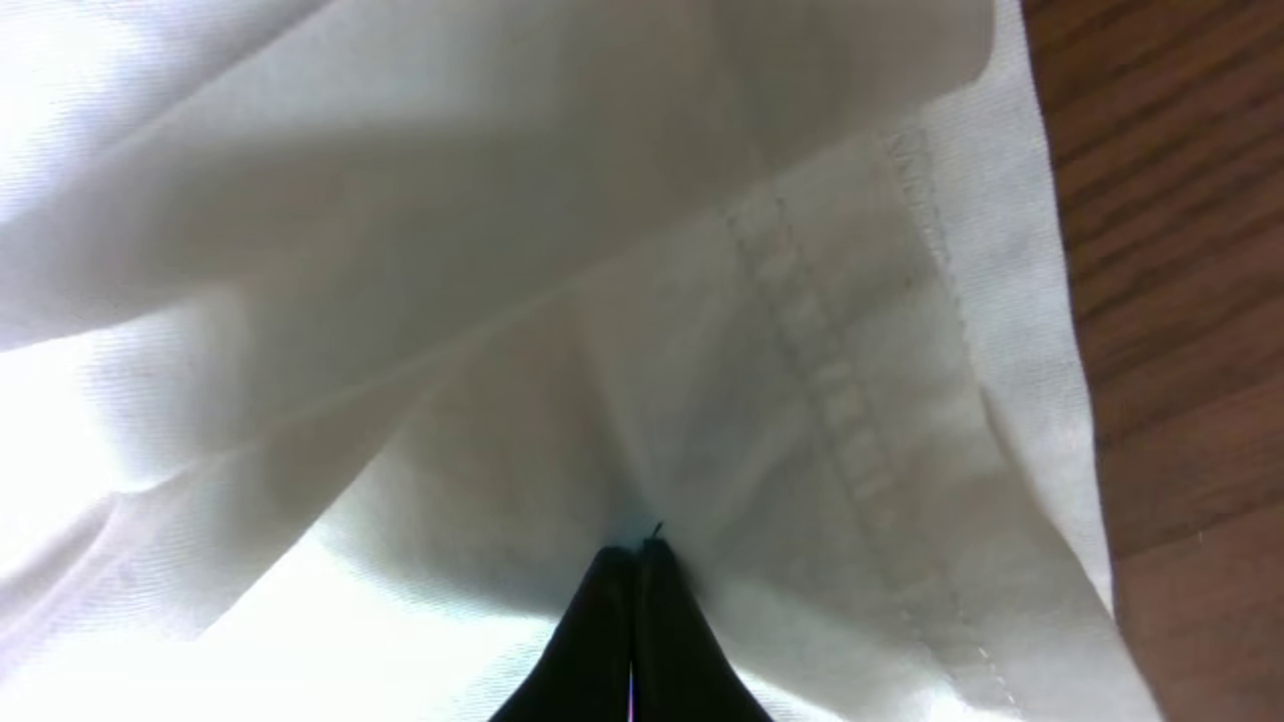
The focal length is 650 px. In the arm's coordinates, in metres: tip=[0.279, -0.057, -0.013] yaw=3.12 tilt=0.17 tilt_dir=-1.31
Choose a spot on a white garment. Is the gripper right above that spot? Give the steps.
White garment: pixel (474, 293)
Where the gripper would land: (634, 597)
Gap right in the image ~ -0.021 m
Gap up in the image ~ 0.045 m
Image right, in the arm's axes = (cos(yaw), sin(yaw)) = (cos(3.12), sin(3.12)) = (-1.000, 0.022)
Image up, in the arm's axes = (-sin(yaw), cos(yaw)) = (-0.022, -1.000)
Move = gap right * image right + gap up * image up = -0.021 * (-1.000, 0.022) + 0.045 * (-0.022, -1.000) = (0.020, -0.045) m
Target = tip + move = (0.279, -0.057) + (0.020, -0.045) = (0.299, -0.102) m
Length of the move = sqrt(0.020**2 + (-0.045)**2) = 0.049 m
Lined up (within 0.02 m)? 0.049 >= 0.02, so no
